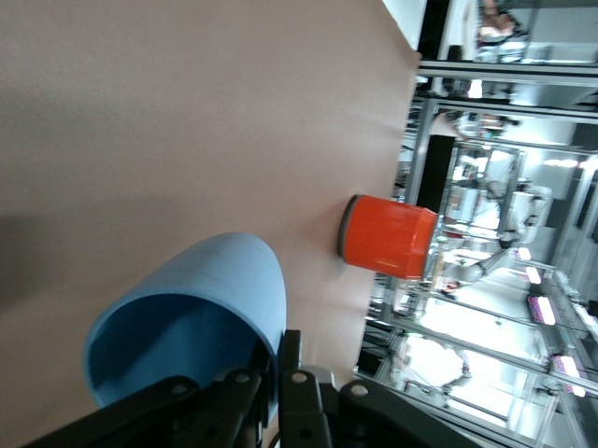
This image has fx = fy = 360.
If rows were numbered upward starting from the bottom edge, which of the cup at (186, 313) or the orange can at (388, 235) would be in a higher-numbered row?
The orange can
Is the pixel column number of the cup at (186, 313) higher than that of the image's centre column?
No
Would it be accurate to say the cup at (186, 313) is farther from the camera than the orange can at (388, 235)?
No
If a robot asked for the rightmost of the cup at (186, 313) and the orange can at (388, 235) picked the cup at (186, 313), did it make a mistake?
Yes
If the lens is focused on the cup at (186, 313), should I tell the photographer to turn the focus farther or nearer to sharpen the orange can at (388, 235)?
Farther
